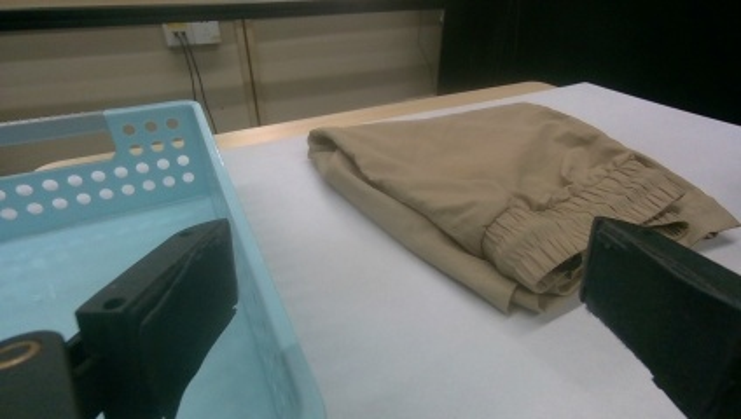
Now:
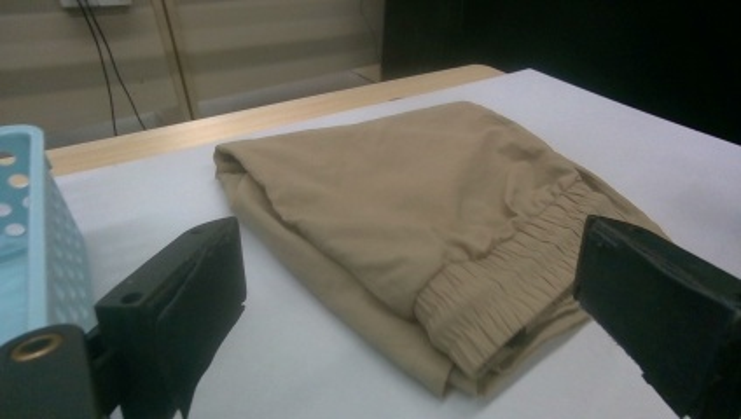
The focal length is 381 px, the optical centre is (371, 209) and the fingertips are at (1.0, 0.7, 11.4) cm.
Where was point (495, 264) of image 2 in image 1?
[552, 215]
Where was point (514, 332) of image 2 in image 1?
[571, 255]
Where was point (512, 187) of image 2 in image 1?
[568, 165]
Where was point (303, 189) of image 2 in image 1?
[384, 161]
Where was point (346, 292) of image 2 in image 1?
[423, 233]
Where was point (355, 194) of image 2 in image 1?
[427, 167]
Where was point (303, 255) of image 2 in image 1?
[386, 206]
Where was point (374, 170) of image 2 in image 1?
[443, 152]
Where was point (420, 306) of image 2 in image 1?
[488, 238]
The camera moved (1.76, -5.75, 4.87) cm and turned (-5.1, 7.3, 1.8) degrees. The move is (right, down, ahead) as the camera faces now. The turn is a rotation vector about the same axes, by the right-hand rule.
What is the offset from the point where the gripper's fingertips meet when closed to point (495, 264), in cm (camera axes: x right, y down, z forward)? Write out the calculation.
Match in image 1: (552, 215)
Lens distortion: small
Without the rotation = (552, 215) rotated by (5.1, -7.3, -1.8) degrees = (496, 177)
Shift in y = 177 - 264 = -87 px
Pixels from centre = 177 - 209 = -32 px
Depth = (focal length · move down - pixels from centre · move ahead) / shift = (381 · (-5.75) - (-32) · 4.87) / (-87) = (-2190.75 - (-155.84)) / (-87) = -2034.91 / (-87) = 23.4 cm
Right of the camera = (x - centre x) · depth / focal length = (495 - 371) · 23.4 / 381 = 7.6 cm
Down from the camera = (y - centre y) · depth / focal length = (264 - 209) · 23.4 / 381 = 3.4 cm
From the fingertips = (right, down, depth) - fingertips = (7.6, 3.4, 23.4) - (1.0, 0.7, 11.4) = (6.6, 2.7, 12.0) cm
Between the fingers? no
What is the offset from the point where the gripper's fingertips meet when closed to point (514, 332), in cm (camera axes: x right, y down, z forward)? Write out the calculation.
Match in image 1: (571, 255)
Lens distortion: small
Without the rotation = (571, 255) rotated by (5.1, -7.3, -1.8) degrees = (512, 214)
Shift in y = 214 - 332 = -118 px
Pixels from centre = 214 - 209 = 5 px
Depth = (focal length · move down - pixels from centre · move ahead) / shift = (381 · (-5.75) - 5 · 4.87) / (-118) = (-2190.75 - 24.35) / (-118) = -2215.1 / (-118) = 18.8 cm
Right of the camera = (x - centre x) · depth / focal length = (514 - 371) · 18.8 / 381 = 7.1 cm
Down from the camera = (y - centre y) · depth / focal length = (332 - 209) · 18.8 / 381 = 6.1 cm
From the fingertips = (right, down, depth) - fingertips = (7.1, 6.1, 18.8) - (1.0, 0.7, 11.4) = (6.1, 5.4, 7.4) cm
Between the fingers? no
